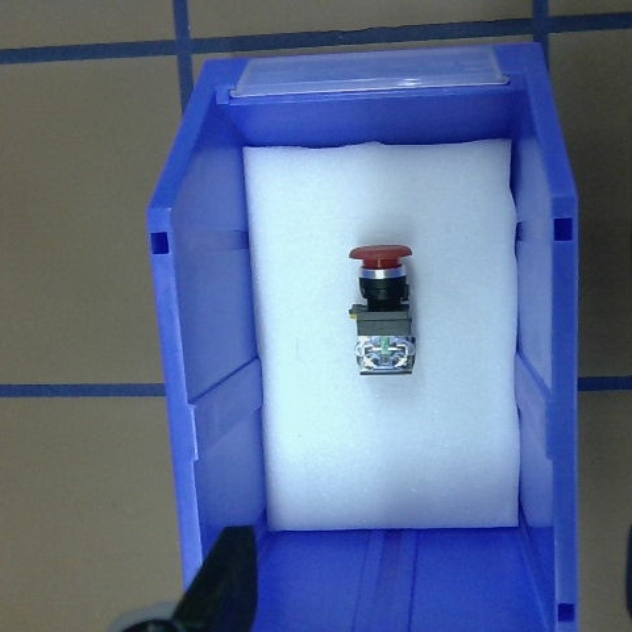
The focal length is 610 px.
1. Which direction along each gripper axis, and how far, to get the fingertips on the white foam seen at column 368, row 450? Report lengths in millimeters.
36mm left, 60mm down, 245mm forward
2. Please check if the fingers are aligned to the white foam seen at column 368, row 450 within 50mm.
No
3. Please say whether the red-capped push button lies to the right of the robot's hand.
No
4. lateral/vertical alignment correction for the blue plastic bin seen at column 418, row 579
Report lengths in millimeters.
3mm left, 122mm down
